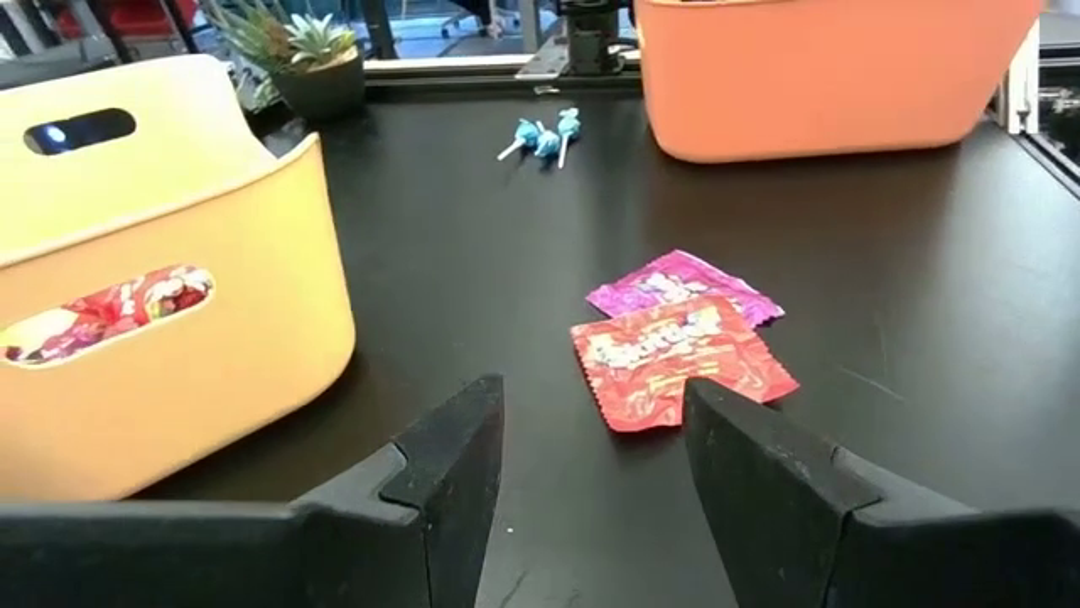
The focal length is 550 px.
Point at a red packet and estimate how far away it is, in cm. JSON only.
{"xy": [669, 343], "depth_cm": 26.3}
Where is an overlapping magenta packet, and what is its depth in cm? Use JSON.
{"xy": [677, 277], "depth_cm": 31.7}
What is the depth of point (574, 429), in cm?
24.1
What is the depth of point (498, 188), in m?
0.44
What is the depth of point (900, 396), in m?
0.24
